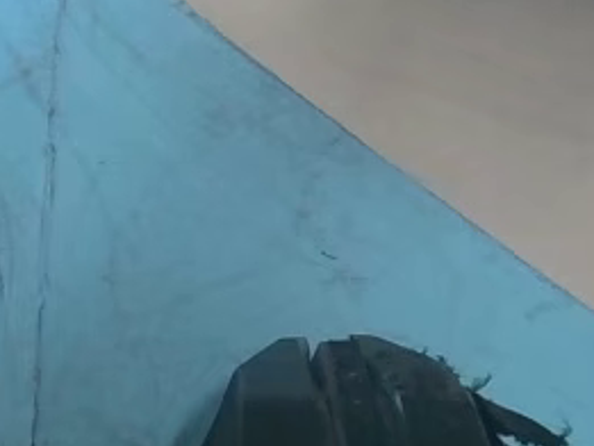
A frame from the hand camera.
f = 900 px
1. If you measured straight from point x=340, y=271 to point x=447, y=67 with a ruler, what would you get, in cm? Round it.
4cm
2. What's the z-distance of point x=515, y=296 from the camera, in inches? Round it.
4in
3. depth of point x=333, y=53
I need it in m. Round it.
0.13m
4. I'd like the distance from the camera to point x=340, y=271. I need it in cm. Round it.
11cm
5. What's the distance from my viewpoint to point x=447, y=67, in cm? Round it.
13cm
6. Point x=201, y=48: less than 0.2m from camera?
Yes
